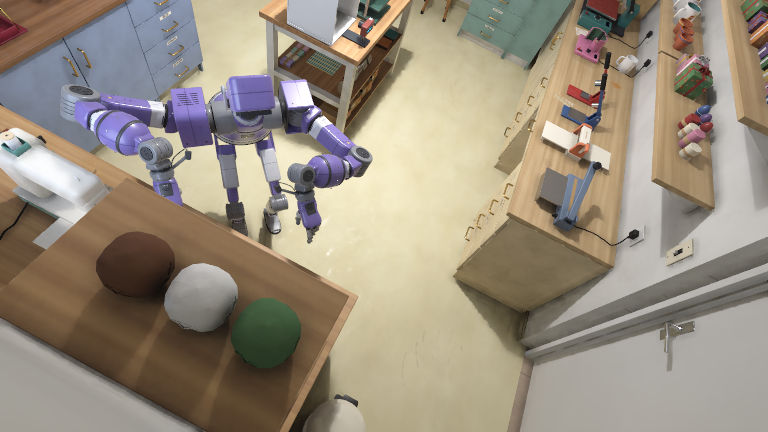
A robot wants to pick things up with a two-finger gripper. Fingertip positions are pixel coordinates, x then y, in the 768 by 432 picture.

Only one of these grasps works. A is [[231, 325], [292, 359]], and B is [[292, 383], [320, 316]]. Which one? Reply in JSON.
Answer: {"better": "A", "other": "misses"}

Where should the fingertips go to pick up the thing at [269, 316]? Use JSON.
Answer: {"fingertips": [[251, 368], [292, 307]]}

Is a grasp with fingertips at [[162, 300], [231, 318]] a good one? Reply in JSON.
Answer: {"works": true}

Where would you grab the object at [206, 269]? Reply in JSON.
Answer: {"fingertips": [[194, 333], [227, 270]]}

